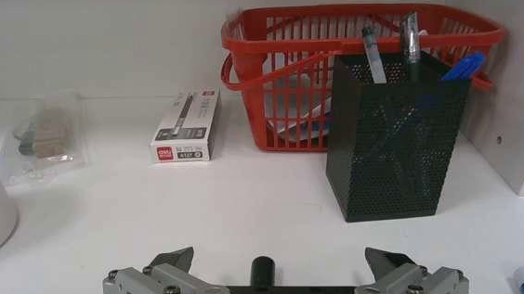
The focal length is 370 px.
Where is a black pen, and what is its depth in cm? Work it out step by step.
Location: (264, 269)
Edges: (251, 273), (274, 273)
Size in the image = 274 − 251 = 23 px
Actual size ≈ 1.5 cm
Distance from the camera = focal length × actual size ÷ size in the image = 370 × 1.5 ÷ 23 = 24.1 cm
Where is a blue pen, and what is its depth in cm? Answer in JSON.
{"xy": [462, 68], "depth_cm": 22.2}
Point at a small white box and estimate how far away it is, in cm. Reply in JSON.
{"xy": [185, 125], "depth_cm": 38.6}
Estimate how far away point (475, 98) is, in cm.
36.8
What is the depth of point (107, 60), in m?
0.500
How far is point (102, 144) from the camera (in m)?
0.407
